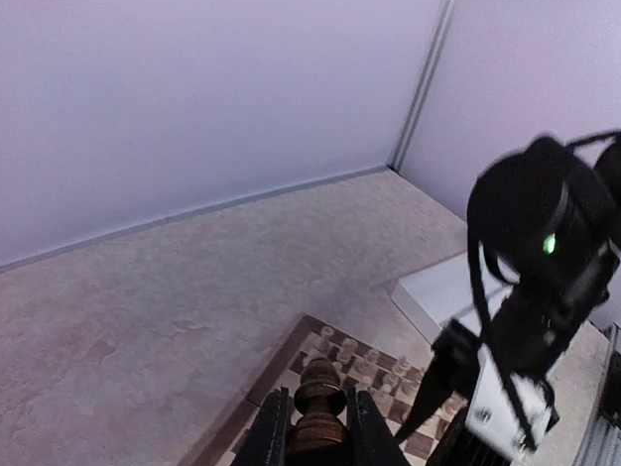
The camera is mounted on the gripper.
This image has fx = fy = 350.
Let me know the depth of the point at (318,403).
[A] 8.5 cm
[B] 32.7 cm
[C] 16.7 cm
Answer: [A] 8.5 cm
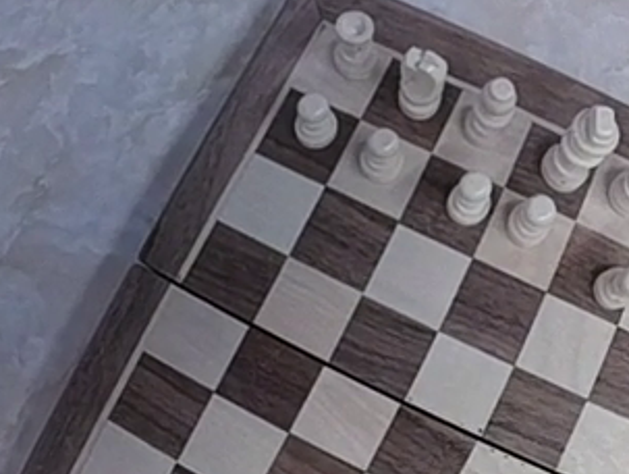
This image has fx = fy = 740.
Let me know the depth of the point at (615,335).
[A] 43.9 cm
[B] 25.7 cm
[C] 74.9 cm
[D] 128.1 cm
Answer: [B] 25.7 cm
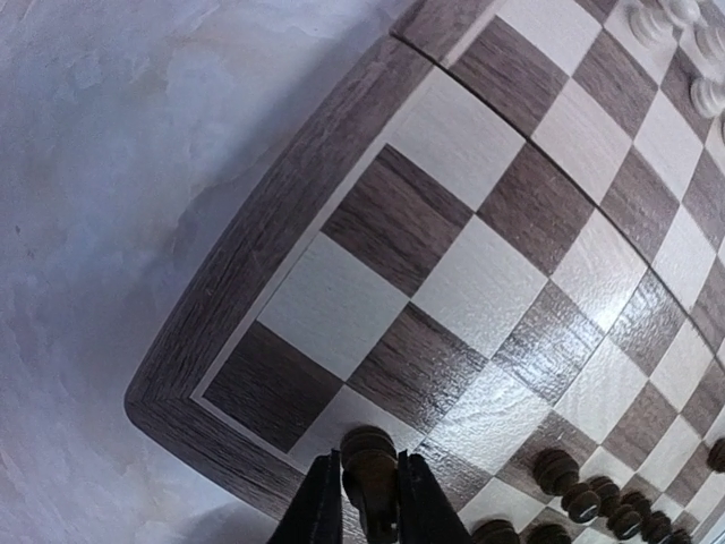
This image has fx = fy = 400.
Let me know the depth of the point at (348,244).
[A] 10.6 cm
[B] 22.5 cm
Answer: [A] 10.6 cm
